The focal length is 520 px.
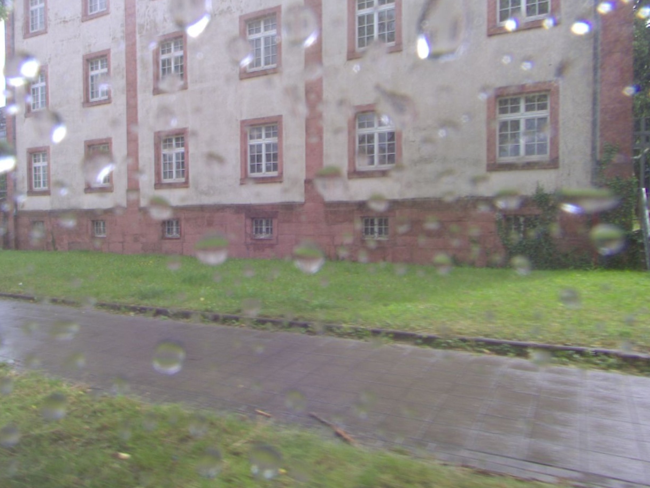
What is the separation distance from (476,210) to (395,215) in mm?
2083

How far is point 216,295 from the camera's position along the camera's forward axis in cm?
816

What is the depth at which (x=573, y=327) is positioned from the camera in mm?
6054

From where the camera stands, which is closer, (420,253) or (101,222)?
(420,253)

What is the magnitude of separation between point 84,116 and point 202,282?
13.9 metres

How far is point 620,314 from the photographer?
22.5 feet

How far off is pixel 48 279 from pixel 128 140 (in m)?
10.0

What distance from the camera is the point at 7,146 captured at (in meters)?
21.9

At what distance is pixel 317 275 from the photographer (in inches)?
419

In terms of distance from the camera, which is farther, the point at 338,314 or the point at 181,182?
the point at 181,182

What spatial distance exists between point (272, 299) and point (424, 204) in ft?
26.3

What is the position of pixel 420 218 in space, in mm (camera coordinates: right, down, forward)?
(2537, -678, 14753)

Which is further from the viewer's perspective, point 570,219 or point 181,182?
point 181,182

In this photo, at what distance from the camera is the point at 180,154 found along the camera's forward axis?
18101 mm

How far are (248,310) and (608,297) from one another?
16.3 feet

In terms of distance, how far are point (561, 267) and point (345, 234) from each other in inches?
217

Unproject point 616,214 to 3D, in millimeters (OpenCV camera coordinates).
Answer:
(6548, -659, 12977)

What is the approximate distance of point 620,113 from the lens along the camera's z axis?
12.9 m

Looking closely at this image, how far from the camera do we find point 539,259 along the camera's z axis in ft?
44.8

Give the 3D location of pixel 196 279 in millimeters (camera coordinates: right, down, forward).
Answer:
(-2437, 654, 9739)

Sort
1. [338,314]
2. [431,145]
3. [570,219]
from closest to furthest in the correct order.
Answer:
[338,314] < [570,219] < [431,145]

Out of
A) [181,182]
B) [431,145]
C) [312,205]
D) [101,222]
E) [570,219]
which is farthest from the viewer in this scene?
[101,222]

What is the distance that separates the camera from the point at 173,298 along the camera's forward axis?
790 cm
